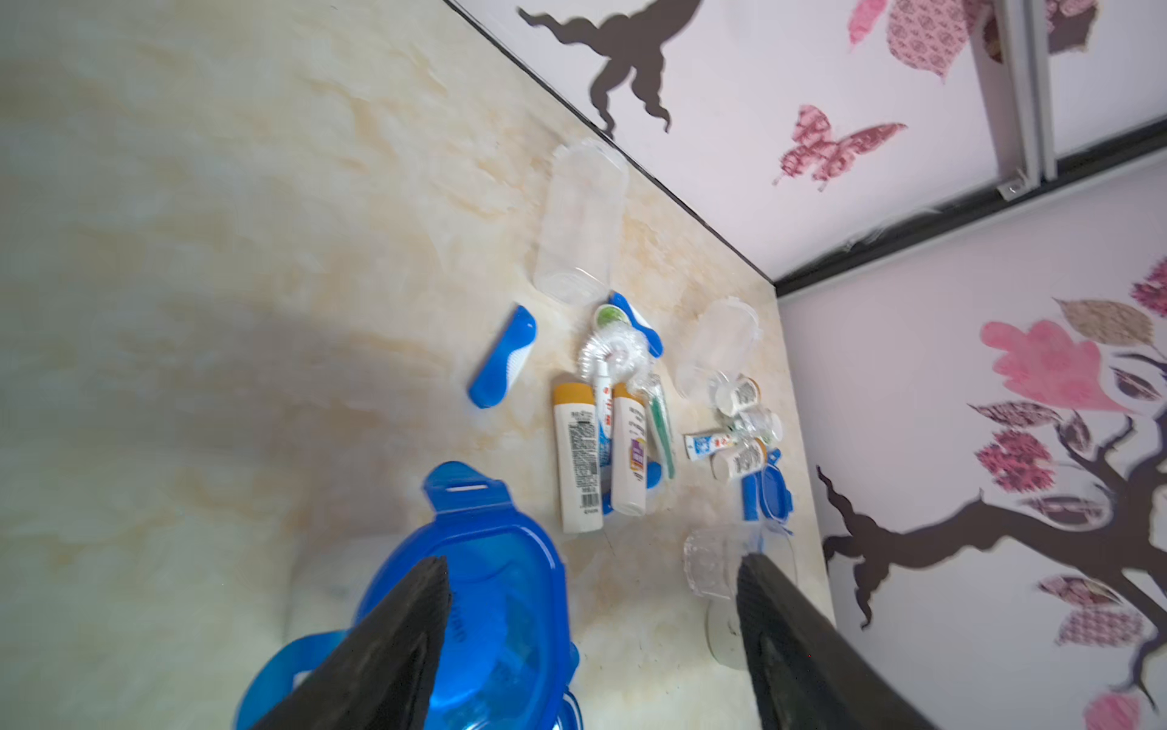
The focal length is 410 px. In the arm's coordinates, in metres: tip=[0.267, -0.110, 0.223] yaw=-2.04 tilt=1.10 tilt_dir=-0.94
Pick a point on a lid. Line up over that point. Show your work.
Lid: at (504, 662)
Where the gripper would land: (457, 574)
Error right in the picture ≈ 0.023 m
Error up in the picture ≈ -0.026 m
Picture right, in the arm's axes = (cos(yaw), sin(yaw)) = (cos(-2.04), sin(-2.04)) = (-0.452, -0.892)
Picture up, in the arm's axes = (-sin(yaw), cos(yaw)) = (0.892, -0.452)
Move = error right · picture right + error up · picture up = 0.023 · (-0.452, -0.892) + (-0.026) · (0.892, -0.452) = (-0.034, -0.009) m
Target = tip + move = (0.267, -0.110) + (-0.034, -0.009) = (0.233, -0.119) m
Distance to move = √((-0.034)² + (-0.009)²) = 0.035 m
Already lined up (within 0.02 m)? 0.035 ≥ 0.02, so no
